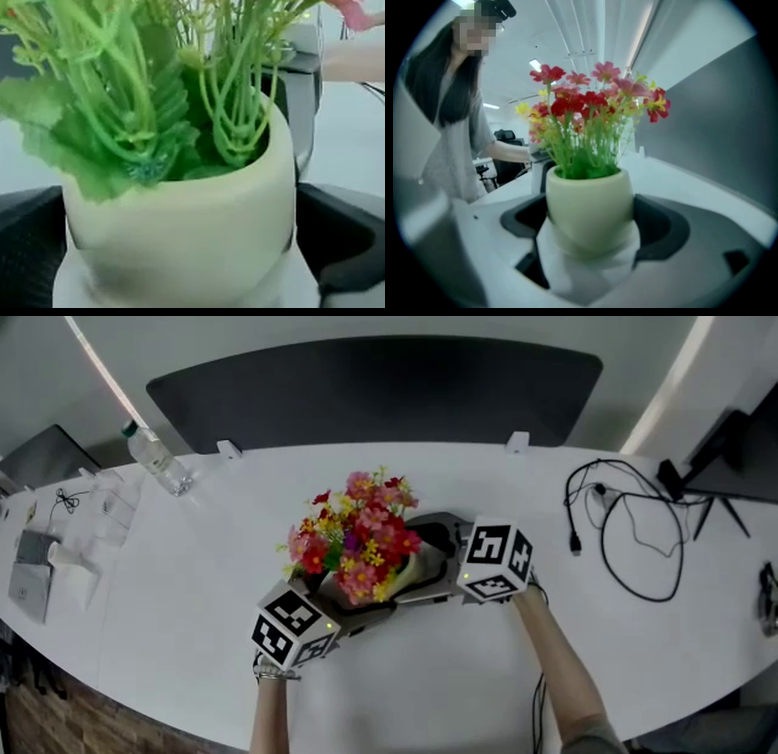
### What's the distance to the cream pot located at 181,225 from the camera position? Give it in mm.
The cream pot located at 181,225 lies at roughly 63 mm from the camera.

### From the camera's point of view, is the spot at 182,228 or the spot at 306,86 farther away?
Of the spot at 306,86 and the spot at 182,228, the more remote from the camera is the spot at 306,86.

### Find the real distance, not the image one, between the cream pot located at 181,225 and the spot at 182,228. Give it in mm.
The distance of the cream pot located at 181,225 from the spot at 182,228 is about 1 mm.

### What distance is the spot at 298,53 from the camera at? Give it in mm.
From the viewpoint of this photo, the spot at 298,53 is 153 mm away.

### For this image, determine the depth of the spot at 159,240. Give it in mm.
The estimated depth of the spot at 159,240 from the camera is 64 mm.

